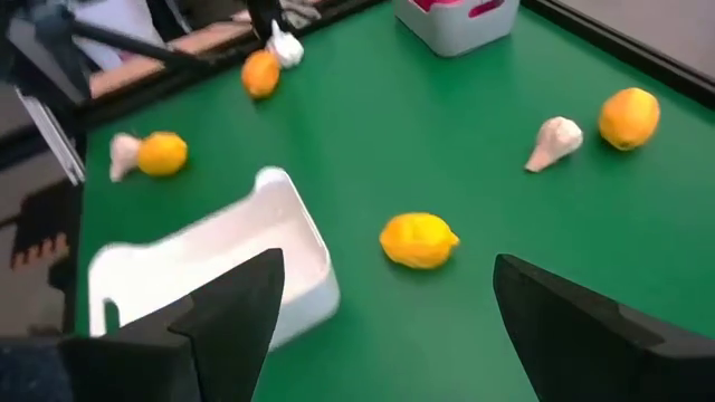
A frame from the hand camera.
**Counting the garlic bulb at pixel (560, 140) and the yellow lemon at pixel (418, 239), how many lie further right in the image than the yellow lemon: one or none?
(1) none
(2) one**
(2)

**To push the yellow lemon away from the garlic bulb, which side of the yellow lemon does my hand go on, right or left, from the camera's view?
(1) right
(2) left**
(1)

